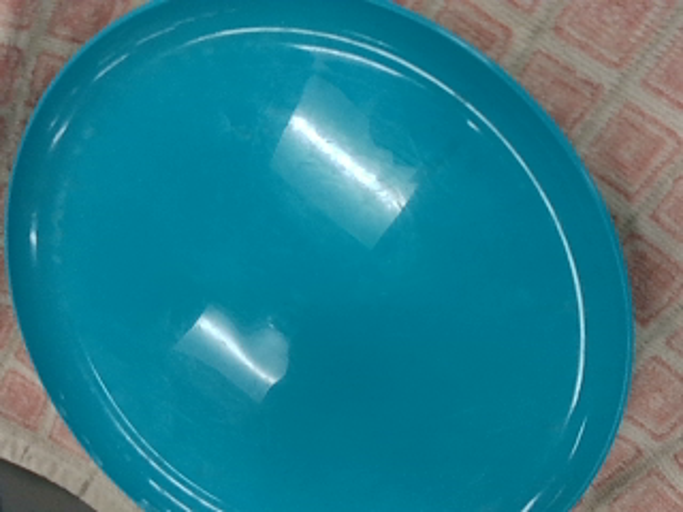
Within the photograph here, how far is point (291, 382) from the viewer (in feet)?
0.622

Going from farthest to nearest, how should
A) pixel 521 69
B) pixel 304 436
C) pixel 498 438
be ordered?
pixel 304 436 → pixel 498 438 → pixel 521 69

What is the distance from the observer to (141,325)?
7.87 inches

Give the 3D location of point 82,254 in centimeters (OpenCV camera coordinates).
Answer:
(-8.1, 0.0, 19.7)

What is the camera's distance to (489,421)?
0.173 m

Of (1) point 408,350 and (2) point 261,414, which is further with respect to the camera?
(2) point 261,414

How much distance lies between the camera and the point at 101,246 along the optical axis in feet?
0.639

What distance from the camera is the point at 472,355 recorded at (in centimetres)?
16.9

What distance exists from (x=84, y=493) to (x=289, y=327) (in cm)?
10.9

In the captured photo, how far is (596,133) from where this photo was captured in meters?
0.148

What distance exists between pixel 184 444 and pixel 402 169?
116mm

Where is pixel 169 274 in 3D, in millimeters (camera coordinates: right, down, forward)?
(-53, 6, 190)

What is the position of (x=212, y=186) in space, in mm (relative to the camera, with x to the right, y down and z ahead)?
(-38, -18, 177)

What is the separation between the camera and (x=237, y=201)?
17.6 centimetres

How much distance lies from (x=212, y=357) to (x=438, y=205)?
8.4cm

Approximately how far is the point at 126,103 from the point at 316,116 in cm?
5.4

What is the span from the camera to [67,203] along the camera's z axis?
0.192m

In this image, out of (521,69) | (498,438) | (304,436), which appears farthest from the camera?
(304,436)

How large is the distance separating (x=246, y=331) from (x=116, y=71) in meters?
0.079

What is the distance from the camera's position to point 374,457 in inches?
7.42

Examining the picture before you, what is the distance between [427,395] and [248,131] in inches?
3.34

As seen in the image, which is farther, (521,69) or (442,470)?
(442,470)

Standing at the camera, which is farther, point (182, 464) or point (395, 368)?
point (182, 464)
